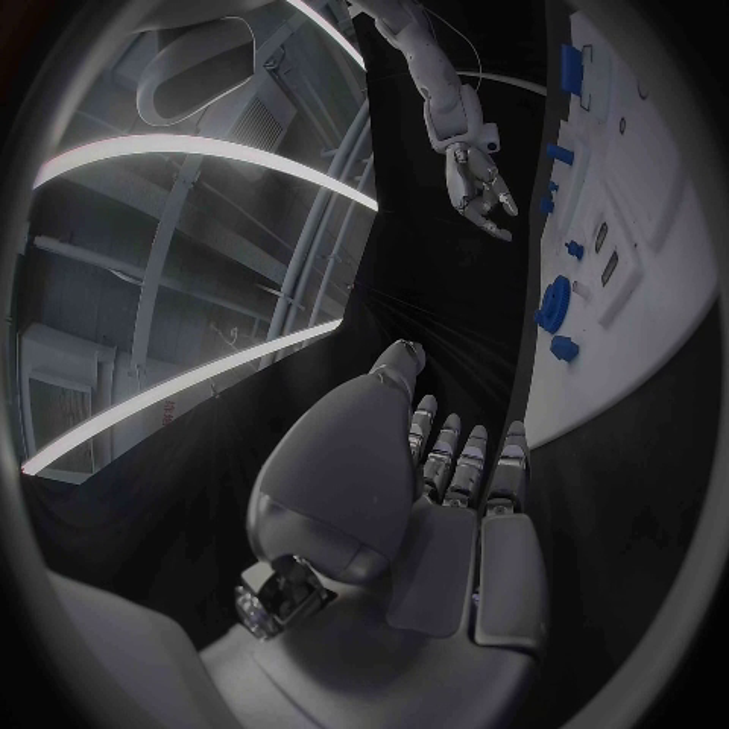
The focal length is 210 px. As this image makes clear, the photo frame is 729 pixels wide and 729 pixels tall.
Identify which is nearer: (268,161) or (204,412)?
(204,412)

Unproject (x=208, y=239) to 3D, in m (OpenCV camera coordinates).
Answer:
(-1.605, -1.020, 1.588)

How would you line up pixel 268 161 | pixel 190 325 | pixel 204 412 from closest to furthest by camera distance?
pixel 204 412, pixel 268 161, pixel 190 325

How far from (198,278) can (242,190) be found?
0.931 metres

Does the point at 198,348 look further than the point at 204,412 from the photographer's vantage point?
Yes

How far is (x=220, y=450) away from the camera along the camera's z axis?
60.9 centimetres

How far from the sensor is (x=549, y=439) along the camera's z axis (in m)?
0.122

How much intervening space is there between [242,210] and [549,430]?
2754 millimetres

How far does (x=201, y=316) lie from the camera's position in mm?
1897

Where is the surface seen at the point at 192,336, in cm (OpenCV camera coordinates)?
(-202.3, -26.9, 188.3)

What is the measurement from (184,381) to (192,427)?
0.725m

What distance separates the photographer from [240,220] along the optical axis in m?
1.886

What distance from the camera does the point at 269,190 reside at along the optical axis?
6.698 ft

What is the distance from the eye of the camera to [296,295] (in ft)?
8.017

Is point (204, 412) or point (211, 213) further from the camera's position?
point (211, 213)

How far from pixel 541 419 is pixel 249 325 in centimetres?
277.7

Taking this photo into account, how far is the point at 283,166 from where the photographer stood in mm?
1354

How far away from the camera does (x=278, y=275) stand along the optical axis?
92.86 inches

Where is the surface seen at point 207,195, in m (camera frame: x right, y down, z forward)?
(-1.657, -1.406, 1.486)

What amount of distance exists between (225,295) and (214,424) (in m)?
1.838

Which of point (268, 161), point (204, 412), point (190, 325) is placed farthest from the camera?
point (190, 325)

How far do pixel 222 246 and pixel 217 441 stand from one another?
1.895m

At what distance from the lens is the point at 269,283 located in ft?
7.732
